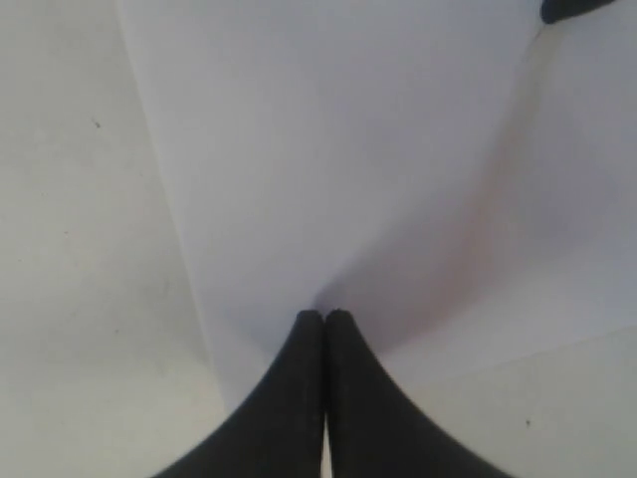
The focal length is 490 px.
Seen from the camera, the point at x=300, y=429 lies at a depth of 3 inches.
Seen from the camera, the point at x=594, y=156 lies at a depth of 5 inches.
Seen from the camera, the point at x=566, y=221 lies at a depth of 5 inches.
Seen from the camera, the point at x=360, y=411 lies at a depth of 3 inches.
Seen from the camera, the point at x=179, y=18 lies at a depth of 4 inches.
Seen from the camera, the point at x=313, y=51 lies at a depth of 5 inches.
